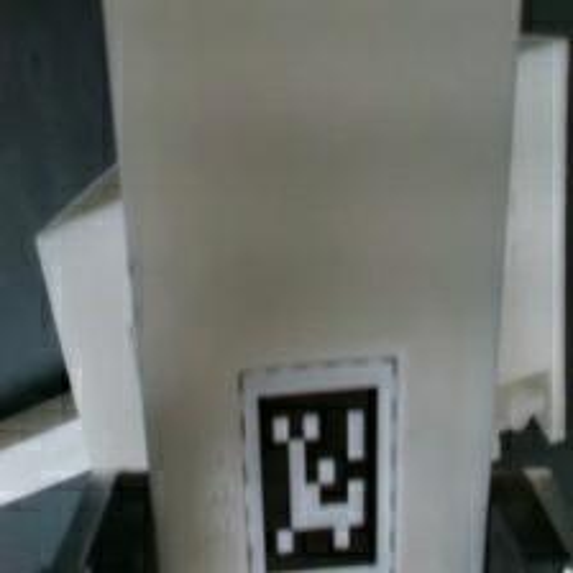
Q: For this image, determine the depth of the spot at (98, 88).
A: Approx. 0.232m
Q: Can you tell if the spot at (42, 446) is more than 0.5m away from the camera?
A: No
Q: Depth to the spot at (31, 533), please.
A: Approx. 0.297m
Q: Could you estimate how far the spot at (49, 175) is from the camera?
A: Approx. 0.245m
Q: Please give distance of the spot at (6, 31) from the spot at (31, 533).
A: Approx. 0.198m
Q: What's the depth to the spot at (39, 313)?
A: Approx. 0.263m
